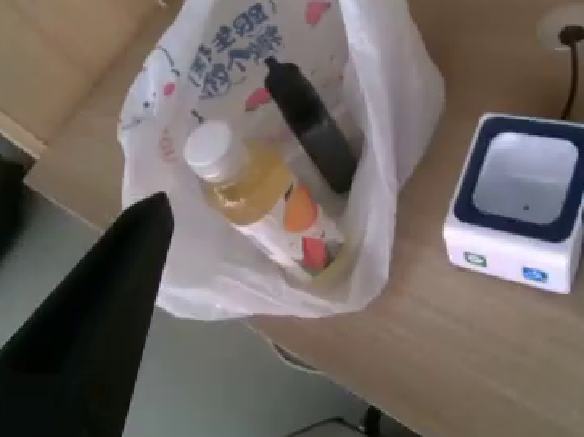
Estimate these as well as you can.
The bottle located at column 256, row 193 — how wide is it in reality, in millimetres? 56 millimetres.
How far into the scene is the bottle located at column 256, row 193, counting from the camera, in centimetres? 36.4 centimetres.
